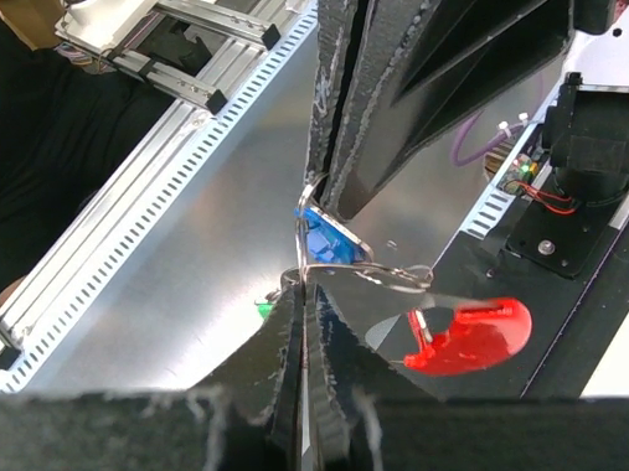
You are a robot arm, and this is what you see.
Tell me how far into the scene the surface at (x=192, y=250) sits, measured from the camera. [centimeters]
65 cm
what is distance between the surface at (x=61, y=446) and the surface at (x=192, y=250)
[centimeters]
63 cm
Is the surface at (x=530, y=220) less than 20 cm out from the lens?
Nope
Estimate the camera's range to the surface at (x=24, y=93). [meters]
0.85 m
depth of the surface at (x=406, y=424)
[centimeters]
3 cm
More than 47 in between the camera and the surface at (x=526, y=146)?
Nope
